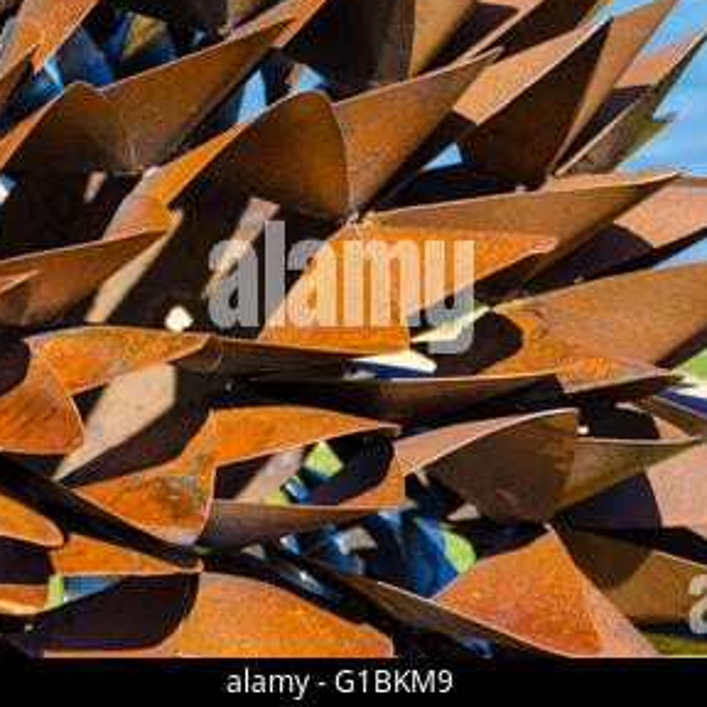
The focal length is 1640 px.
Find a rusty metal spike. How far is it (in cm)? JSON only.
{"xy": [538, 209], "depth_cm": 183.5}
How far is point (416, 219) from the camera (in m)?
1.853
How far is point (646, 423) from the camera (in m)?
1.969
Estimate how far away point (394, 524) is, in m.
2.372
